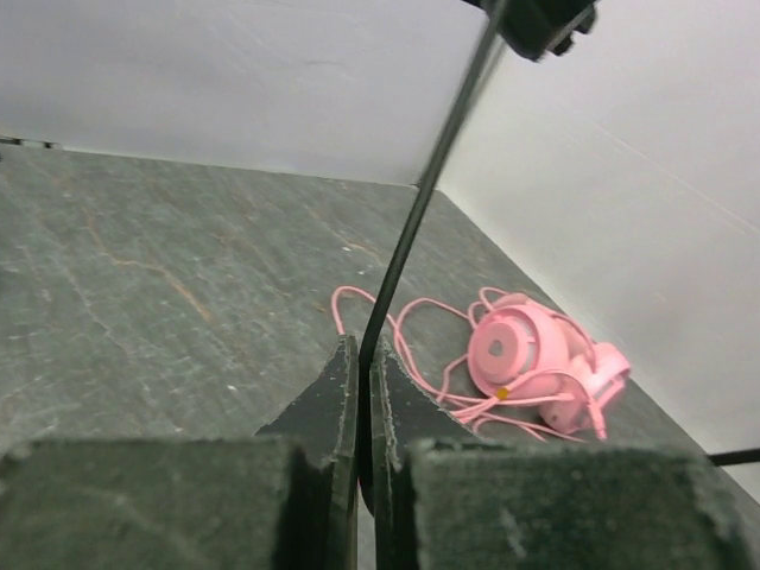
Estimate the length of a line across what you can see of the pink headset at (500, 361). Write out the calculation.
Real size ≈ 22.9 cm
Edge pixels: (395, 348), (626, 377)
Apparent size = sqrt((626 - 395)^2 + (377 - 348)^2) = 233 px
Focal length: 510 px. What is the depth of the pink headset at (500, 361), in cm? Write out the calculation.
Distance = focal length * real size / apparent size = 510 * 22.9 / 233 = 50.1 cm
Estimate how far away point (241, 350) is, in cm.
45.3
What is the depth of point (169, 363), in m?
0.412
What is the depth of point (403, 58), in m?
0.821
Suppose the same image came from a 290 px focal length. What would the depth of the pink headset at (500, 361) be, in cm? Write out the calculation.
Distance = focal length * real size / apparent size = 290 * 22.9 / 233 = 28.5 cm
